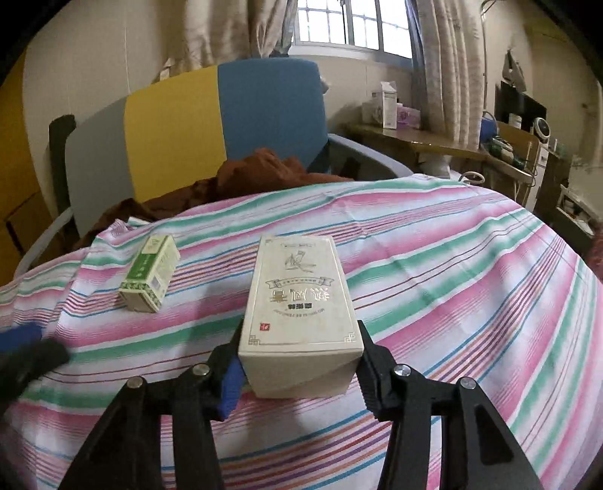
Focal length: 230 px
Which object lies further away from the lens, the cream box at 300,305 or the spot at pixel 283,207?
the spot at pixel 283,207
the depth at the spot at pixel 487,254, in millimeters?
approximately 207 millimeters
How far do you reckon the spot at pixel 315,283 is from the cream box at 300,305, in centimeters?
approximately 1.6 centimeters
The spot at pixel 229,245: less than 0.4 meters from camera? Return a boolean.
true
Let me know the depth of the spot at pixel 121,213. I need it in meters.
approximately 0.454 meters
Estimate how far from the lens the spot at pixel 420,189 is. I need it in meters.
approximately 0.327 meters
